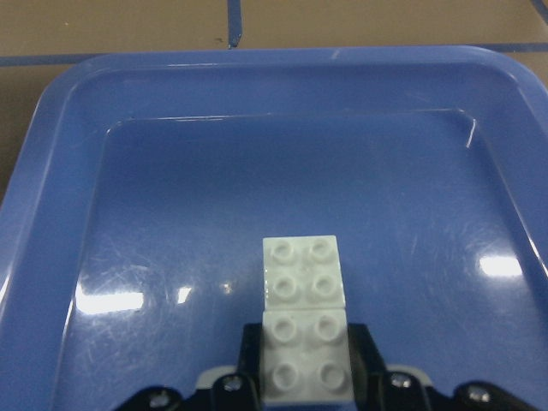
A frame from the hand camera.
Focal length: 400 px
Looking at the block @ column 303, row 280 and the tray, what sits nearer the lens is the block.
The block @ column 303, row 280 measures 31 mm across.
